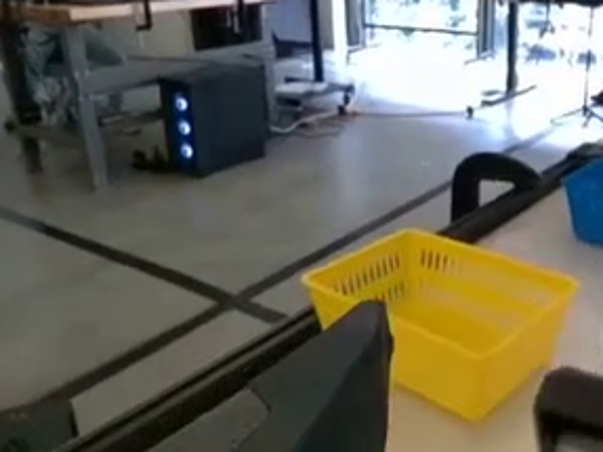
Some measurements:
From where this photo was taken, how far away is pixel (419, 83), in centimetres?
I'd say 462 cm.

hey which is further back, pixel (146, 259) or pixel (356, 373)
Pixel (146, 259) is further away.

I'd like to know how much farther pixel (375, 125) is than pixel (43, 448) from where the camera is. I need it in centimetres.
Pixel (375, 125) is farther by 344 cm.

Seen from the camera, which is farther off, pixel (318, 137) or pixel (339, 226)?
The more distant is pixel (318, 137).

How far off is pixel (43, 448) from pixel (375, 125), in centimetres?
approx 364 cm

